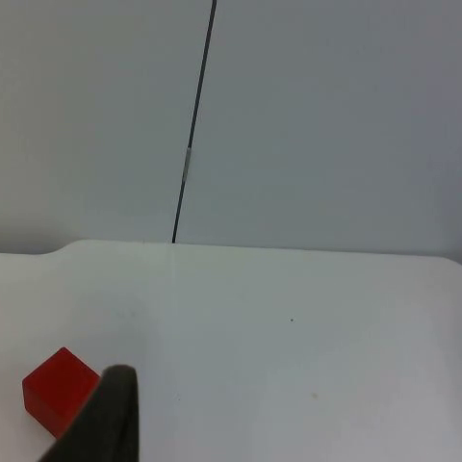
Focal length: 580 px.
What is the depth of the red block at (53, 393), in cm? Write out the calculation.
Real size ≈ 6.5 cm
Edges: (34, 417), (81, 360)
Size in the image = √((81 − 34)² + (417 − 360)²) = 74 px
Distance from the camera = focal length × real size / size in the image = 580 × 6.5 / 74 = 50.9 cm
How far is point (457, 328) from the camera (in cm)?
66.6
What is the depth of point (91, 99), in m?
0.56
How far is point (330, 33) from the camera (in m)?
0.52
